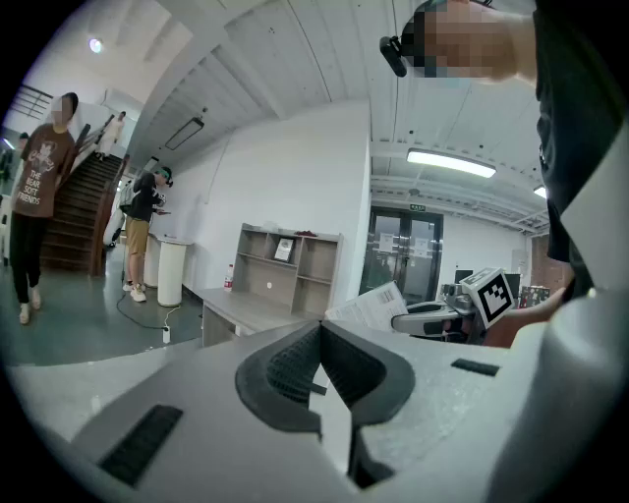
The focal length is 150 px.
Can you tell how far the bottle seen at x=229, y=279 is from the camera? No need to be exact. Estimated at 1104 millimeters.
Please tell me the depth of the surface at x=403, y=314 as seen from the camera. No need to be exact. About 205 millimeters from the camera.
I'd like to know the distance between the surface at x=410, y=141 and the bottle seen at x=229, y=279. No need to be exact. Around 2632 millimeters, point to point.
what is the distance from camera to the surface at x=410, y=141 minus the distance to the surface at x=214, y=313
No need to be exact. Around 541 millimeters, I think.
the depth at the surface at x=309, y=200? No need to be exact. Depth: 1190 millimeters.
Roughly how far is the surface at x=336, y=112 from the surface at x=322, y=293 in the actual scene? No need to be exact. Around 1780 millimeters, point to point.
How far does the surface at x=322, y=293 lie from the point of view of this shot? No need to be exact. Roughly 1052 millimeters.
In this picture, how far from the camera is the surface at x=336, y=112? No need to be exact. Close to 1226 millimeters.
